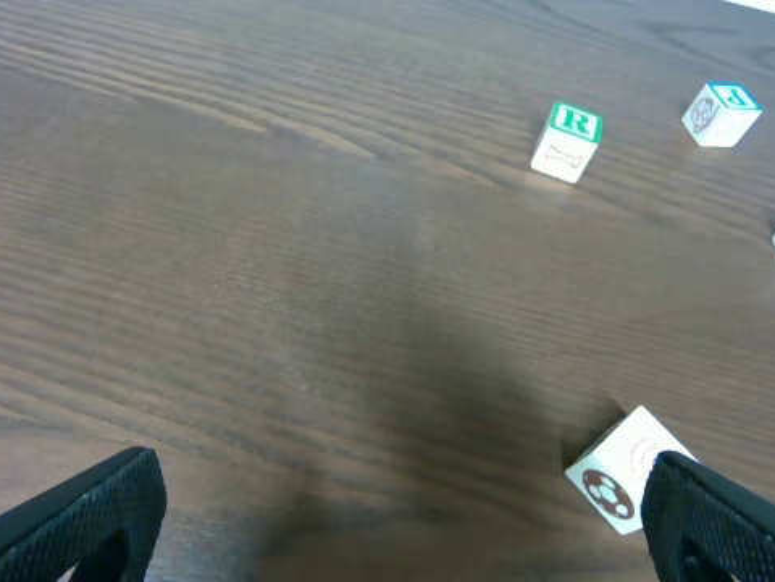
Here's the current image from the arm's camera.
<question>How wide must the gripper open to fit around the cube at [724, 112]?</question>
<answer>around 40 millimetres</answer>
